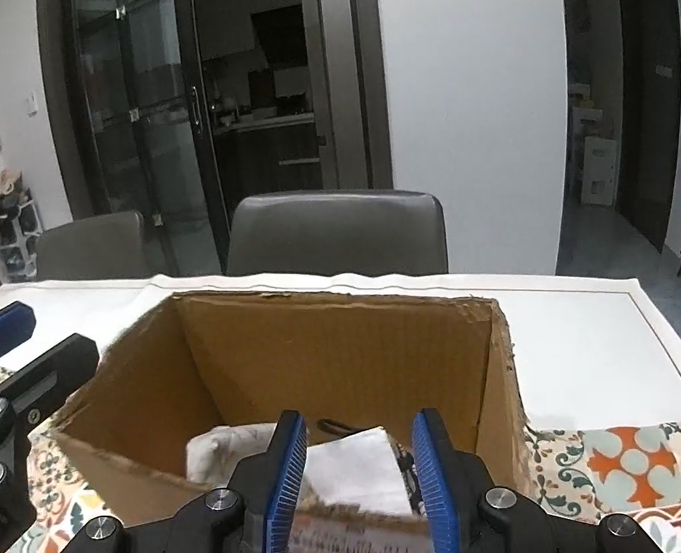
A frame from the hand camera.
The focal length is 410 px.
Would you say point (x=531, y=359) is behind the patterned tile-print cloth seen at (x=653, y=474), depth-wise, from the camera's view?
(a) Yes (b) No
a
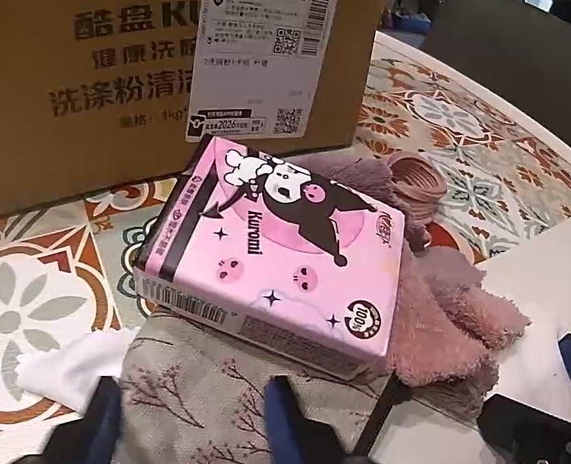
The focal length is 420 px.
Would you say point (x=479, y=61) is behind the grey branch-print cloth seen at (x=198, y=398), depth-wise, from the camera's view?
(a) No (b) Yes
b
